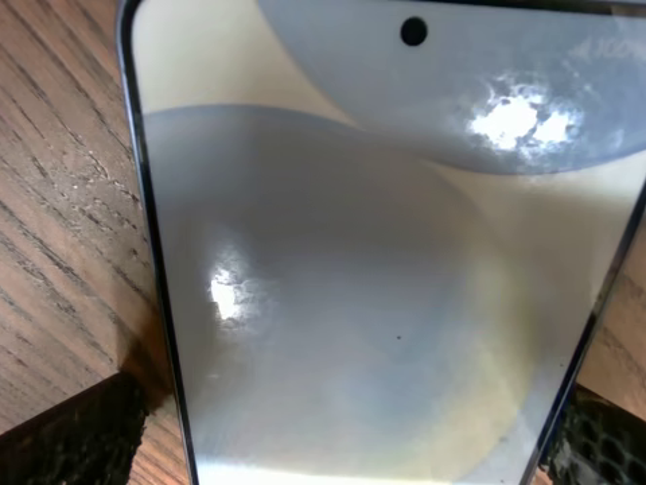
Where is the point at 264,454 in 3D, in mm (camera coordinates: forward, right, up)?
(102, -14, -49)

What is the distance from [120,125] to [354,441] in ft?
0.259

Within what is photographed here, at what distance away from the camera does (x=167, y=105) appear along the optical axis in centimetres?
6.7

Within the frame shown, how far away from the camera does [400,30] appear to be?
0.196 feet

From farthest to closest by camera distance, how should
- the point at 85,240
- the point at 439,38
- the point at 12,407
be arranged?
1. the point at 12,407
2. the point at 85,240
3. the point at 439,38

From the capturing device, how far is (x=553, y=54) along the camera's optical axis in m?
0.060

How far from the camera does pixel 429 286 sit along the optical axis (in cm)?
7.8

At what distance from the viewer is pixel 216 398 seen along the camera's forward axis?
0.312 feet

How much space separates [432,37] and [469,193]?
0.080 feet

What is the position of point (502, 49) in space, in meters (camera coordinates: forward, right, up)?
(0.060, 0.025, 0.027)

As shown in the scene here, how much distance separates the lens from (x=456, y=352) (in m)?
0.085

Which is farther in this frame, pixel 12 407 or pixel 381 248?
pixel 12 407

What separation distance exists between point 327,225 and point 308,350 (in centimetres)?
2.8

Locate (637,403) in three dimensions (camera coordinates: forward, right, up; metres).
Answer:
(0.091, 0.069, -0.035)

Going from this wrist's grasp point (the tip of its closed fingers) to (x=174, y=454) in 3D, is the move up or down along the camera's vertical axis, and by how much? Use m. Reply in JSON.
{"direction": "down", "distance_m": 0.018}

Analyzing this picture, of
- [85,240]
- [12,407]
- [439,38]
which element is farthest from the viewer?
[12,407]

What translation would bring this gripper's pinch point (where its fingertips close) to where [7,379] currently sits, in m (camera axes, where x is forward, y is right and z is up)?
(0.004, -0.073, 0.004)

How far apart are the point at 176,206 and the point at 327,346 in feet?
0.127

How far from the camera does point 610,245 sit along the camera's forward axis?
0.074 metres

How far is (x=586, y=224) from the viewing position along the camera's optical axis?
71mm

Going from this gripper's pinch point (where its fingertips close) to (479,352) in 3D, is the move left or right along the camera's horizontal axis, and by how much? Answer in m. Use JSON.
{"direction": "right", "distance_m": 0.027}

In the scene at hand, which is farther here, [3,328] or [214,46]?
[3,328]

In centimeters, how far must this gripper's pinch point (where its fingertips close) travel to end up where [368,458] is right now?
1.7

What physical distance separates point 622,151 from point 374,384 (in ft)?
0.202

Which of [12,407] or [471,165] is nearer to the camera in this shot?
[471,165]

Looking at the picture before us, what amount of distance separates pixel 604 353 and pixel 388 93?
69mm

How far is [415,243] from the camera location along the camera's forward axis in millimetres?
75
